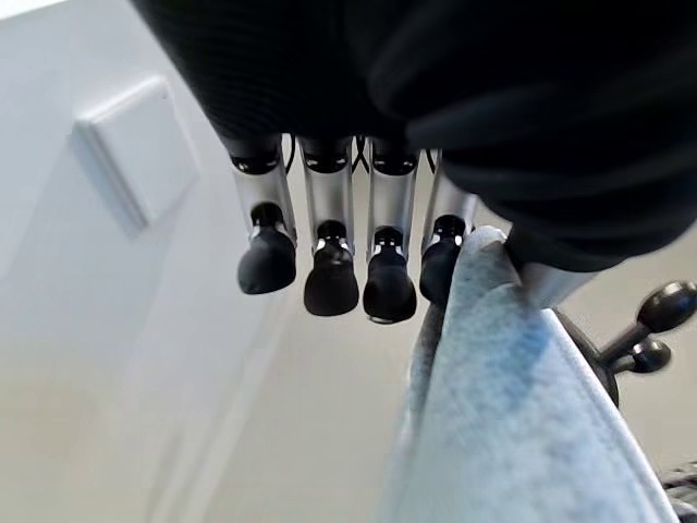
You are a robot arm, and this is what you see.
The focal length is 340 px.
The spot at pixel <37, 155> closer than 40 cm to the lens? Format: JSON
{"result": true}
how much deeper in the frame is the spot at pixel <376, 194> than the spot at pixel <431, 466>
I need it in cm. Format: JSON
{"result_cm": 7.6}
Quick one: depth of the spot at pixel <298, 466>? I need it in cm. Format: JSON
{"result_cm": 53.1}
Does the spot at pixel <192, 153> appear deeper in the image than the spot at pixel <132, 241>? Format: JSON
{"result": true}
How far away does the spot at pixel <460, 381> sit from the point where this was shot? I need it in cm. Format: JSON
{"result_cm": 6.7}
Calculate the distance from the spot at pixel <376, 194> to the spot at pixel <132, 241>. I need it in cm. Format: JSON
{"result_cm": 24.8}
